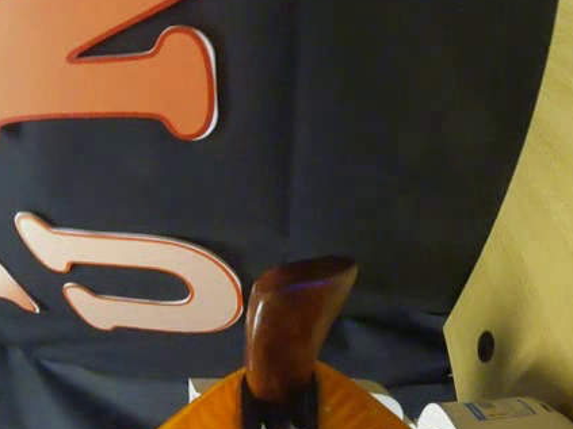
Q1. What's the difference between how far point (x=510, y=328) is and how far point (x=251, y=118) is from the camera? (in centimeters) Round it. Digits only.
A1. 15

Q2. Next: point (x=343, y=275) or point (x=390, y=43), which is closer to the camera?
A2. point (x=343, y=275)

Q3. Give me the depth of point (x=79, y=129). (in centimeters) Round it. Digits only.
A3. 39

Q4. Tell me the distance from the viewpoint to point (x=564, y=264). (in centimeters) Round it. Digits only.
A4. 44

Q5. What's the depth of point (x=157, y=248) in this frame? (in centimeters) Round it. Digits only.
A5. 52

